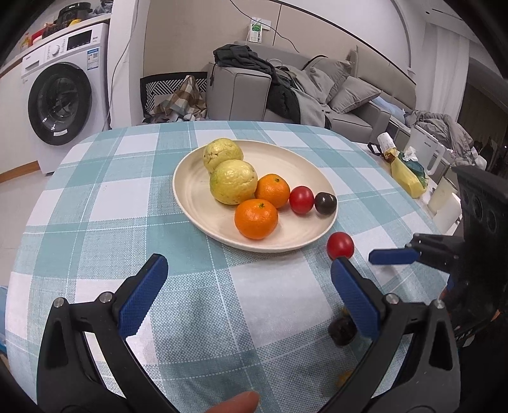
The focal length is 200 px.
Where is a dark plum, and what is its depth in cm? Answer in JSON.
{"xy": [325, 202], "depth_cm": 20.5}
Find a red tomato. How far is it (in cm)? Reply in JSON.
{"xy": [301, 199], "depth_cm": 21.2}
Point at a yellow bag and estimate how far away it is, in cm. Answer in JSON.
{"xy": [406, 177], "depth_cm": 49.3}
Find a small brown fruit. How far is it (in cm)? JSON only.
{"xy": [342, 330], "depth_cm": 11.3}
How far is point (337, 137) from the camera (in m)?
0.49
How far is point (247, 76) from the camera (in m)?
0.75
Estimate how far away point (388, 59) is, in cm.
150.5
